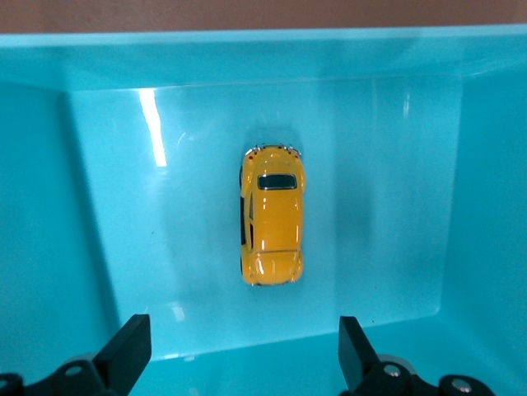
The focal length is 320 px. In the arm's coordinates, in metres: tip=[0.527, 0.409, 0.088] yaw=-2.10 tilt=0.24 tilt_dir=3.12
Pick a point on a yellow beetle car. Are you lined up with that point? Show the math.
Yellow beetle car: pixel (272, 171)
Spot straight below the gripper: (240, 266)
Error right in the image ~ 0.023 m
Error up in the image ~ 0.066 m
Image right, in the arm's axes = (cos(yaw), sin(yaw)) = (cos(-2.10), sin(-2.10)) = (-0.505, -0.863)
Image up, in the arm's axes = (-sin(yaw), cos(yaw)) = (0.863, -0.505)
Move = error right * image right + error up * image up = 0.023 * (-0.505, -0.863) + 0.066 * (0.863, -0.505) = (0.045, -0.053) m
New position = tip + move = (0.527, 0.409) + (0.045, -0.053) = (0.572, 0.356) m
Distance to move = sqrt(0.045**2 + (-0.053)**2) = 0.070 m
Lined up (within 0.02 m)? 0.070 >= 0.02, so no
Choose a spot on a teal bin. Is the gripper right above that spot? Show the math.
Teal bin: pixel (128, 129)
Spot straight below the gripper: (240, 266)
Error right in the image ~ -0.071 m
Error up in the image ~ 0.092 m
Image right, in the arm's axes = (cos(yaw), sin(yaw)) = (cos(-2.10), sin(-2.10)) = (-0.505, -0.863)
Image up, in the arm's axes = (-sin(yaw), cos(yaw)) = (0.863, -0.505)
Move = error right * image right + error up * image up = -0.071 * (-0.505, -0.863) + 0.092 * (0.863, -0.505) = (0.115, 0.015) m
New position = tip + move = (0.527, 0.409) + (0.115, 0.015) = (0.642, 0.424) m
Distance to move = sqrt(0.115**2 + 0.015**2) = 0.116 m
Lined up (within 0.02 m)? 0.116 >= 0.02, so no
